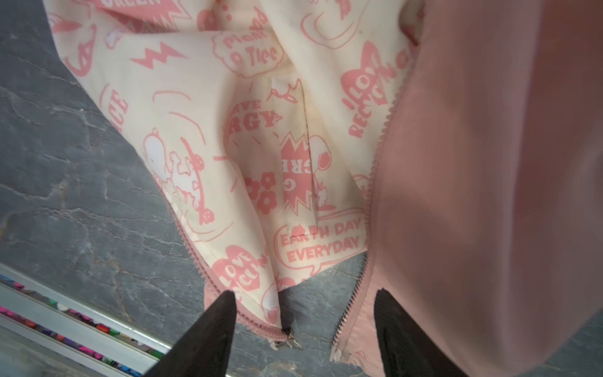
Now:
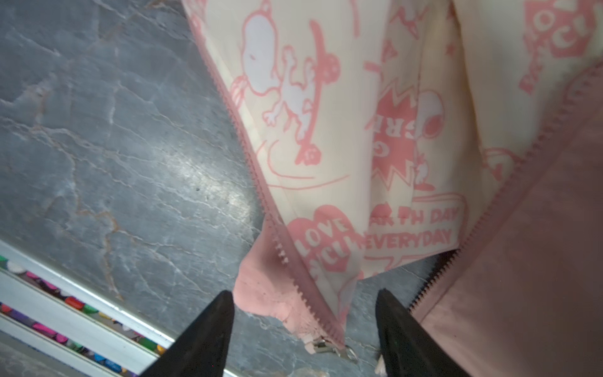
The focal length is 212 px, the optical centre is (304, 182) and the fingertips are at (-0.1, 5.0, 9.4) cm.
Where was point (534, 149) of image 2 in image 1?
[372, 174]
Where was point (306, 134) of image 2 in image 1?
[200, 203]
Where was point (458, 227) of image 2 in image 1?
[364, 233]
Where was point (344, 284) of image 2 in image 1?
[262, 297]
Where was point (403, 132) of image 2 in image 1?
[303, 169]
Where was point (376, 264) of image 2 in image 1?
[302, 272]
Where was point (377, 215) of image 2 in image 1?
[296, 235]
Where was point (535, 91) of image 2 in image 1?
[365, 133]
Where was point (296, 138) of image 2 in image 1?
[194, 207]
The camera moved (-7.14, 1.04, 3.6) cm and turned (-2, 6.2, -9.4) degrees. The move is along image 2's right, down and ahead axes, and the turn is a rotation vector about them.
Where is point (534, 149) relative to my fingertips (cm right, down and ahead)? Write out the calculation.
Same point in image 1: (372, 174)
Lens distortion: small
Without the rotation = (372, 174) rotated by (2, -6.2, 9.4) degrees = (349, 176)
Disparity in x = 349 - 534 = -185 px
Pixels from centre = 349 - 304 = 45 px
Depth = (focal length * move right - pixels from centre * move ahead) / disparity = (212 * (-7.14) - 45 * 3.6) / (-185) = (-1513.68 - 162) / (-185) = -1675.68 / (-185) = 9.1 cm
Right of the camera = (x - centre x) * depth / focal length = (534 - 304) * 9.1 / 212 = 9.9 cm
Down from the camera = (y - centre y) * depth / focal length = (149 - 182) * 9.1 / 212 = -1.4 cm
From the fingertips = (right, down, depth) - fingertips = (9.9, -1.4, 9.1) - (-0.1, 5.0, 9.4) = (10.0, -6.4, -0.3) cm
Between the fingers? no
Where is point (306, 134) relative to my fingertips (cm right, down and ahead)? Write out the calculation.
Same point in image 1: (200, 203)
Lens distortion: small
Without the rotation = (200, 203) rotated by (2, -6.2, 9.4) degrees = (168, 176)
Disparity in x = 168 - 306 = -138 px
Pixels from centre = 168 - 304 = -136 px
Depth = (focal length * move right - pixels from centre * move ahead) / disparity = (212 * (-7.14) - (-136) * 3.6) / (-138) = (-1513.68 - (-489.6)) / (-138) = -1024.08 / (-138) = 7.4 cm
Right of the camera = (x - centre x) * depth / focal length = (306 - 304) * 7.4 / 212 = 0.1 cm
Down from the camera = (y - centre y) * depth / focal length = (134 - 182) * 7.4 / 212 = -1.7 cm
From the fingertips = (right, down, depth) - fingertips = (0.1, -1.7, 7.4) - (-0.1, 5.0, 9.4) = (0.2, -6.7, -2.0) cm
Between the fingers? no
